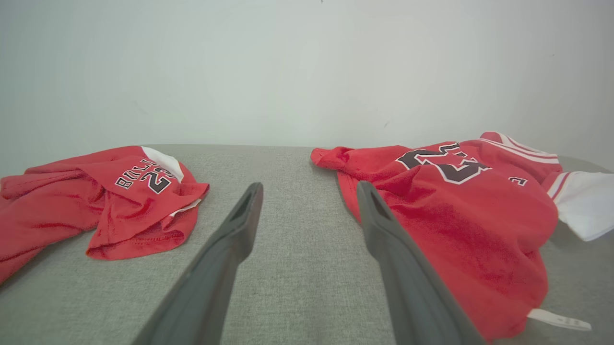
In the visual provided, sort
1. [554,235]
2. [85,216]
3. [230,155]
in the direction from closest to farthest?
[85,216] < [554,235] < [230,155]

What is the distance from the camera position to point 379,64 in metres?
0.513

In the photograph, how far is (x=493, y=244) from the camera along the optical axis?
0.196m

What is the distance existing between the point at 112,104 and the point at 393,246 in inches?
27.08

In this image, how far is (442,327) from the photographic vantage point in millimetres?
53

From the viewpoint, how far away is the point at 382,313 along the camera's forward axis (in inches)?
6.75

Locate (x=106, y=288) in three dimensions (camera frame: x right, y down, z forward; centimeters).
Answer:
(-16.0, 8.3, 17.6)

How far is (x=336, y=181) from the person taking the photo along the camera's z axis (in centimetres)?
31.2

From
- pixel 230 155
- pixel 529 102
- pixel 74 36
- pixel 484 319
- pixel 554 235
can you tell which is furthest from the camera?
pixel 529 102

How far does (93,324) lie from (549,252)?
0.410m

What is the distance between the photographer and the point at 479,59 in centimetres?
51.6

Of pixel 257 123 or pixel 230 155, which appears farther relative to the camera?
pixel 257 123

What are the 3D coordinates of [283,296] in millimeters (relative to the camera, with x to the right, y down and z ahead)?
(-19, 87, 178)

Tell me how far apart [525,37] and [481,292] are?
25.31 inches

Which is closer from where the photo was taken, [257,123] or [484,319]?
[484,319]

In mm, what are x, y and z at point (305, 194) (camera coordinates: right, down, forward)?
(-3, 13, 283)

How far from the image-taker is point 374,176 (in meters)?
0.278

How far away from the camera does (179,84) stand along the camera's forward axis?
0.508 meters

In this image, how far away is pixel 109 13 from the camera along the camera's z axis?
16.95 inches

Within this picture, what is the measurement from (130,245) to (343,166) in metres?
0.241

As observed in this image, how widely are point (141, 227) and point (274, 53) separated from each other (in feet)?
1.421

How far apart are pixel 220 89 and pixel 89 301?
18.37 inches

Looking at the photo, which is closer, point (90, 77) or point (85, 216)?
point (85, 216)
